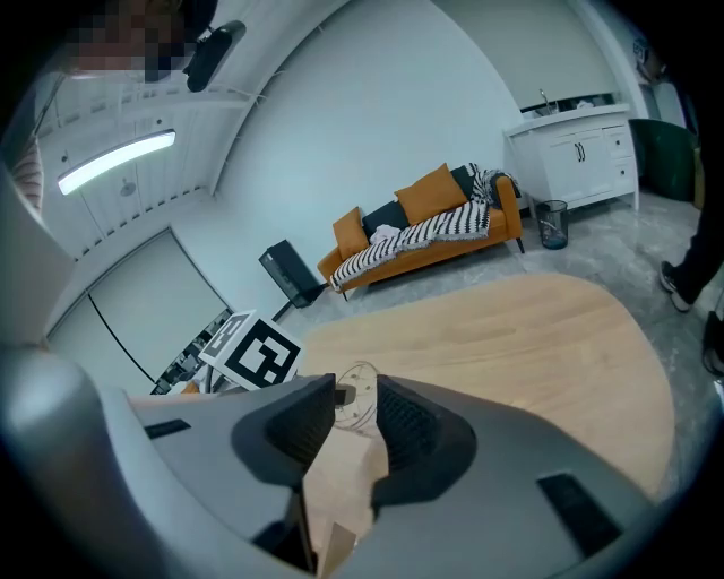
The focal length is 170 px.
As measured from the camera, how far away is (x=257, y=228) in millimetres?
2567

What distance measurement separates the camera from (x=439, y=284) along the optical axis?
1209 millimetres

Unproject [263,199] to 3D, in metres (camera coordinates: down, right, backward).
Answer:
(-1.397, -1.372, -2.157)

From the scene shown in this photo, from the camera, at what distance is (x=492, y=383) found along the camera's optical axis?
198mm

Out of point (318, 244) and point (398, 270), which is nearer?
point (398, 270)

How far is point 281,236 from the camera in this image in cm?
249.6

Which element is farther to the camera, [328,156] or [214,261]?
[214,261]

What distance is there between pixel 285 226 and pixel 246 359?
263.1cm

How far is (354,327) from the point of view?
0.54 meters

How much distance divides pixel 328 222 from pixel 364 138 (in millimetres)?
1032

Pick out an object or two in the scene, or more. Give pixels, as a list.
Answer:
- glass [358, 406]

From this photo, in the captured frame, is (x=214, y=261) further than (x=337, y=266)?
Yes

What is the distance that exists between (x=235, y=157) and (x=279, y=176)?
0.98 metres

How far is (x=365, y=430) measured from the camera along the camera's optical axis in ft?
0.83

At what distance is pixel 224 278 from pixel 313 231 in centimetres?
177.7

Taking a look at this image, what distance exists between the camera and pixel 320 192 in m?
1.82

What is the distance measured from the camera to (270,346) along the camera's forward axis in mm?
140

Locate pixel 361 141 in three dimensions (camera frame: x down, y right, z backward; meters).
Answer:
(-1.465, 0.049, -1.327)
